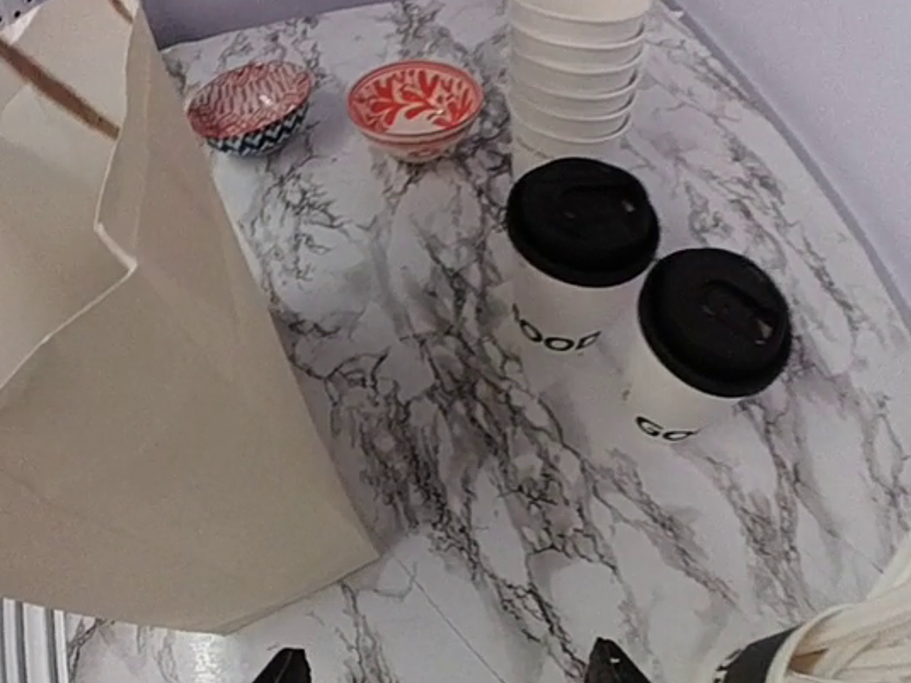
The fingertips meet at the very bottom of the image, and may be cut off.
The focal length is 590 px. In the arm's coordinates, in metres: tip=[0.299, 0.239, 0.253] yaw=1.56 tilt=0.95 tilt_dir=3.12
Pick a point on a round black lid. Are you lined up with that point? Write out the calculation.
Round black lid: at (581, 215)
Spot straight below the gripper: (439, 675)
Offset right in the picture: about 0.079 m
Offset up in the picture: about 0.223 m
Picture right, in the arm's axes = (cos(yaw), sin(yaw)) = (cos(1.56), sin(1.56)) = (0.011, 1.000)
Picture up, in the arm's axes = (-sin(yaw), cos(yaw)) = (-1.000, 0.011)
Move = offset right * picture right + offset up * picture up = 0.079 * (0.011, 1.000) + 0.223 * (-1.000, 0.011) = (-0.222, 0.081) m
New position = tip + move = (0.299, 0.239) + (-0.222, 0.081) = (0.077, 0.320) m
Length of the move = sqrt((-0.222)^2 + 0.081^2) = 0.236 m
Lined up (within 0.02 m)? 0.236 >= 0.02, so no
